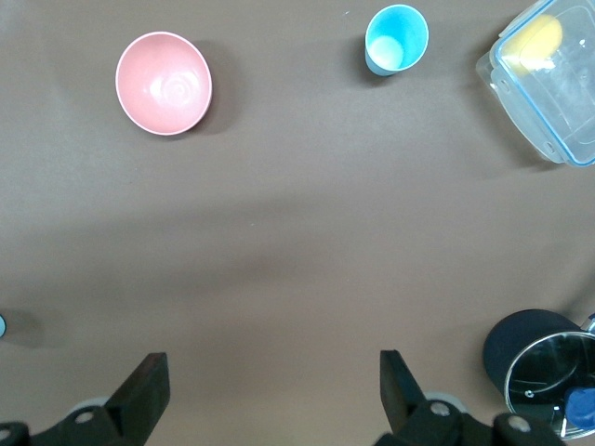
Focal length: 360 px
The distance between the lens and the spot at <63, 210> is 58.6 centimetres.
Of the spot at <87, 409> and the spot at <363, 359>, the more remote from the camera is the spot at <363, 359>.
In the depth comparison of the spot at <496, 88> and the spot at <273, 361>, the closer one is the spot at <496, 88>.
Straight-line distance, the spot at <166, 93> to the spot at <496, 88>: 46.2 centimetres.
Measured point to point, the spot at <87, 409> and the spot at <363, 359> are 56.0 centimetres apart.
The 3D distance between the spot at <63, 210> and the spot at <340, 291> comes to 47.3 centimetres.
